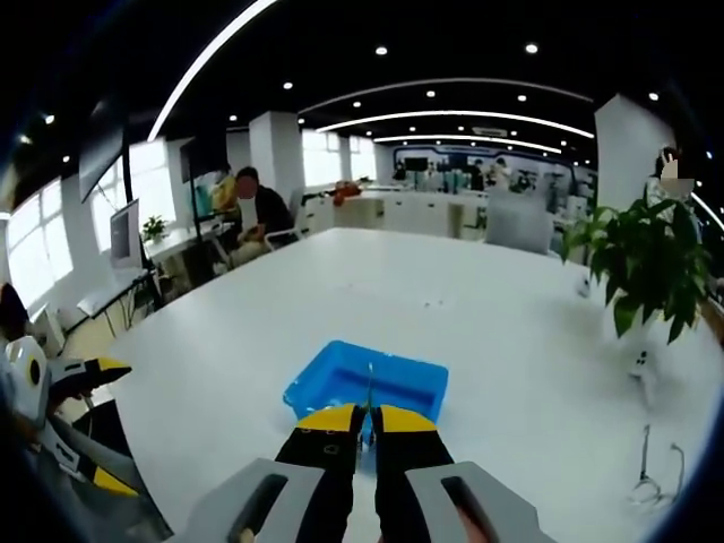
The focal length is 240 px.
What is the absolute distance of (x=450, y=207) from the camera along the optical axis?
98.09 inches

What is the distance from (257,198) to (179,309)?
1560 millimetres

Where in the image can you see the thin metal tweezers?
[369,394]

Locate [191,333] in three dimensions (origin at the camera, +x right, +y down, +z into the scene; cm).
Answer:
(-39.8, 10.3, 43.7)

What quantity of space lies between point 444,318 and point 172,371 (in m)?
0.55

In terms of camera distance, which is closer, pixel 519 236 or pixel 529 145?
pixel 519 236

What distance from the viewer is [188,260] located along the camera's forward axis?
2159 millimetres

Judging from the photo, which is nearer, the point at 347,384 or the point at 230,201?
the point at 347,384

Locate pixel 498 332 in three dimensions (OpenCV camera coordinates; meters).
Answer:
(0.253, 0.083, 0.400)

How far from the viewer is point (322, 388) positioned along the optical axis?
0.31 metres

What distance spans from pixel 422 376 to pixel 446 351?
4.20 inches

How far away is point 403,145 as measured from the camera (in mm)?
5357

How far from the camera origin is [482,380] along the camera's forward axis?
30.4 cm

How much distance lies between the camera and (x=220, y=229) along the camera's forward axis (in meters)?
1.90

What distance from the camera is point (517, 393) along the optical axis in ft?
0.89

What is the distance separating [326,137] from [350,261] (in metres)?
5.76

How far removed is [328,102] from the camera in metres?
3.23

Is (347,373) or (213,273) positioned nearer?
(347,373)
